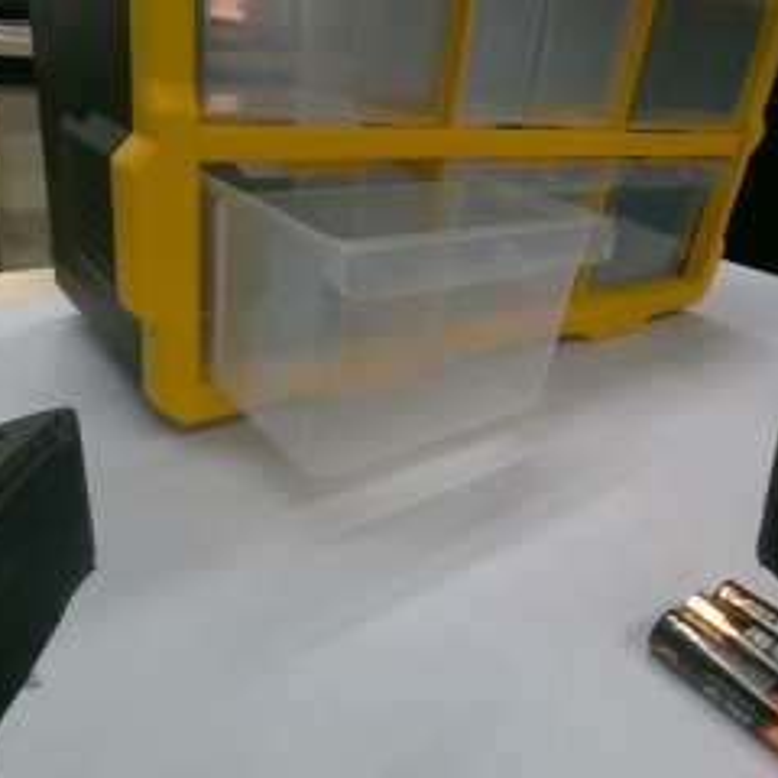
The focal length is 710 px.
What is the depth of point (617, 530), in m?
0.262
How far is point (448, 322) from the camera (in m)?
0.231
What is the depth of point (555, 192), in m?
0.350
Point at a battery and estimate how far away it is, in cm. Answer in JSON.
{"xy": [760, 701], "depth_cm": 18.5}
